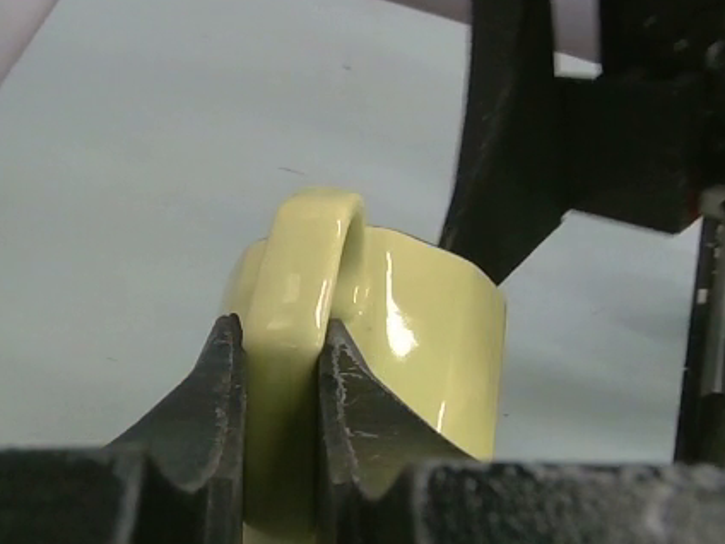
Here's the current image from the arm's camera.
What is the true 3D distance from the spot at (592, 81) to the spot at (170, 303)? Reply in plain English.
That's roughly 43.9 cm.
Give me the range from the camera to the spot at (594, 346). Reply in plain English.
About 61.2 cm from the camera.
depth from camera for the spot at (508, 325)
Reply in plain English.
That's 60.8 cm.
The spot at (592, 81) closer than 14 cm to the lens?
Nope
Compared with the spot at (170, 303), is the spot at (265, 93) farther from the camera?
Yep
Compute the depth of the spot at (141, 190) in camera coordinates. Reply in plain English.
The depth is 61.3 cm.
